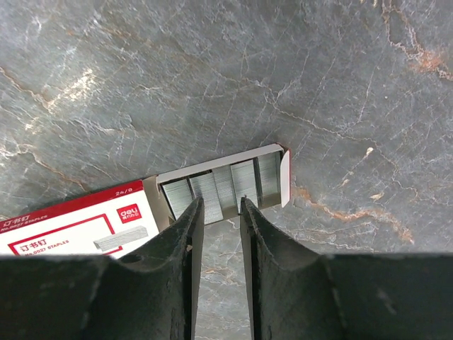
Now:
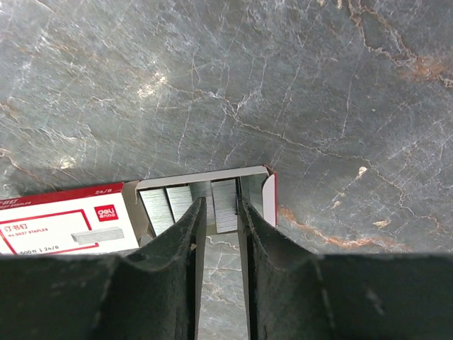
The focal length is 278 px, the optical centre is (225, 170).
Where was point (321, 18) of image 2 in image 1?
[359, 15]
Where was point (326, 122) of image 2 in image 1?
[348, 108]
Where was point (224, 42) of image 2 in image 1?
[276, 33]
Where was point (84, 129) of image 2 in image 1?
[124, 119]
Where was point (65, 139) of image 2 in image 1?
[102, 130]
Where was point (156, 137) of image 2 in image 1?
[197, 126]
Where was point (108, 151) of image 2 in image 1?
[147, 142]
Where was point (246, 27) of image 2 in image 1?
[297, 19]
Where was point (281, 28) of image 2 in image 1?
[326, 22]
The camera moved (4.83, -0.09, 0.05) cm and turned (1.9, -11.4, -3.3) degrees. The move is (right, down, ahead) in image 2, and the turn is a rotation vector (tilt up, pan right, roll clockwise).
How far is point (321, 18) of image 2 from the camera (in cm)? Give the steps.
Match in image 1: (359, 15)
Lens distortion: small
Without the rotation = (359, 15) rotated by (-1.9, 11.4, 3.3) degrees = (442, 18)
Shift in x = 442 - 321 = 121 px
Pixels from centre = 442 - 225 = 217 px
Depth = (focal length * move right - pixels from centre * move ahead) / shift = (278 * 4.83 - 217 * 0.05) / 121 = (1342.74 - 10.85) / 121 = 1331.89 / 121 = 11.0 cm
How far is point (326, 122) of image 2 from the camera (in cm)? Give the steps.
Match in image 1: (348, 108)
Lens distortion: small
Without the rotation = (348, 108) rotated by (-1.9, 11.4, 3.3) degrees = (424, 120)
Shift in x = 424 - 326 = 98 px
Pixels from centre = 424 - 225 = 199 px
Depth = (focal length * move right - pixels from centre * move ahead) / shift = (278 * 4.83 - 199 * 0.05) / 98 = (1342.74 - 9.95) / 98 = 1332.79 / 98 = 13.6 cm
